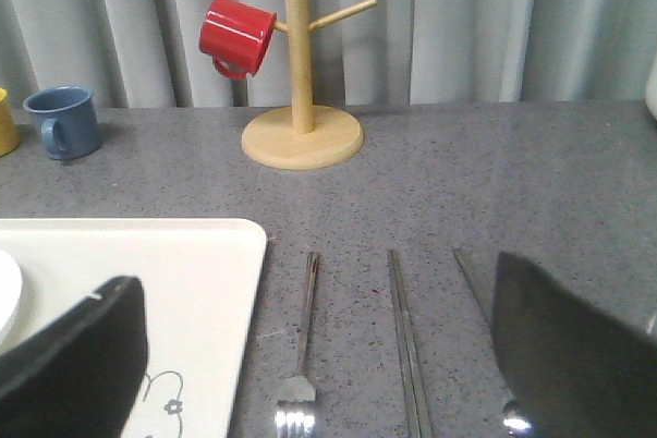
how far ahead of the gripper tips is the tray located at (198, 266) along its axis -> 306 millimetres.
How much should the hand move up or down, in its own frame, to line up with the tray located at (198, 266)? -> 175 millimetres down.
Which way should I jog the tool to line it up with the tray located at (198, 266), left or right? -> Left.
